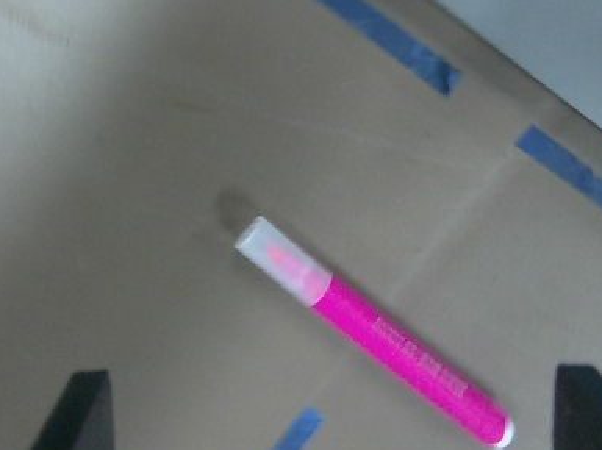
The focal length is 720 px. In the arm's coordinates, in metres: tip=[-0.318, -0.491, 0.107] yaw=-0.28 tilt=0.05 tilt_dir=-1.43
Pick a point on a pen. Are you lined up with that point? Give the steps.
Pen: pixel (315, 285)
Going straight down, the gripper lands at: (299, 226)
Offset right in the picture: about 0.005 m
Offset up in the picture: about -0.018 m
Picture right, in the arm's axes = (cos(yaw), sin(yaw)) = (cos(-0.28), sin(-0.28)) = (0.961, -0.276)
Picture up, in the arm's axes = (-sin(yaw), cos(yaw)) = (0.276, 0.961)
Move = offset right * picture right + offset up * picture up = 0.005 * (0.961, -0.276) + (-0.018) * (0.276, 0.961) = (0.000, -0.019) m
New position = tip + move = (-0.318, -0.491) + (0.000, -0.019) = (-0.318, -0.510) m
Length of the move = sqrt(0.000^2 + (-0.019)^2) = 0.019 m
Lined up (within 0.02 m)? 0.019 < 0.02, so yes
